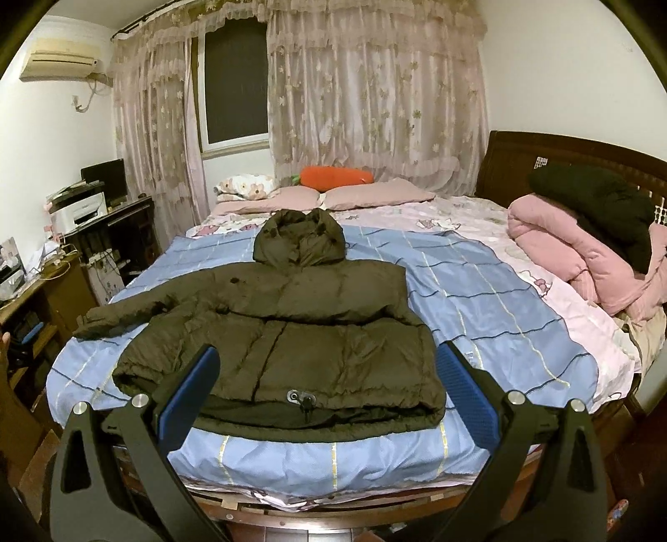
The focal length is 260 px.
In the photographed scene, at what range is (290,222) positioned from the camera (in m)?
0.920

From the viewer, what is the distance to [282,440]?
0.285 meters

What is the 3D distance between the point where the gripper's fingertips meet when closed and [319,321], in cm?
36.6

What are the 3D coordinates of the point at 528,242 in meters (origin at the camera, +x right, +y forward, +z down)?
(0.763, 0.765, -0.110)

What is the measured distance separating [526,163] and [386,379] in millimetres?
1671

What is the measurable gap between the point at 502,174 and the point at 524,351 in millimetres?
1588

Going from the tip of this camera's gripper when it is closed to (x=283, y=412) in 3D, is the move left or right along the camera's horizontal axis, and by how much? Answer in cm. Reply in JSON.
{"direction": "left", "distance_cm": 6.6}

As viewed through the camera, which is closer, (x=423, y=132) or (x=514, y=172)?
(x=514, y=172)

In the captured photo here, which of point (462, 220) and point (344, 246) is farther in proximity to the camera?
point (462, 220)

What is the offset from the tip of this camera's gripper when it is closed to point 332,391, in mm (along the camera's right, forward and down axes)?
(1, 208, 134)

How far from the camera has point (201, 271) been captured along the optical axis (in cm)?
68.9

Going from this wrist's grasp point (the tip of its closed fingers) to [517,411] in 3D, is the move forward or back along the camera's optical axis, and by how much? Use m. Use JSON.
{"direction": "back", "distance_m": 0.074}

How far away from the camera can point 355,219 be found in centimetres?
122.9

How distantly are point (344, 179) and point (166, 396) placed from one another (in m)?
1.696

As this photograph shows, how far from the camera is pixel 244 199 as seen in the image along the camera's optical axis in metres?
1.449

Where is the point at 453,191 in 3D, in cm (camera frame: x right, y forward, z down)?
(93.9, 172.5, -61.0)

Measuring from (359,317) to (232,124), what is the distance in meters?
1.851

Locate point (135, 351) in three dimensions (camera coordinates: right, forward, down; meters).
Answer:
(-0.366, 0.363, 0.151)

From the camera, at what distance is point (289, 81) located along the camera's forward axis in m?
1.384

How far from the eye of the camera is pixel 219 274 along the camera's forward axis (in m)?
0.683

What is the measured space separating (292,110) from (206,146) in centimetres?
75.8

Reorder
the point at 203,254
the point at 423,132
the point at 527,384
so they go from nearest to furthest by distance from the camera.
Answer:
the point at 527,384 < the point at 203,254 < the point at 423,132

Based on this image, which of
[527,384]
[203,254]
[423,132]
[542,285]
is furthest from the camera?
[423,132]

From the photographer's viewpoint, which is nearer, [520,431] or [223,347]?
[520,431]

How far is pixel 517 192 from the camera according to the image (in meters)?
1.286

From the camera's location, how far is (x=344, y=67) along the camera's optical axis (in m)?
1.348

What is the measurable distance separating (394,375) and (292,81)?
71.56 inches
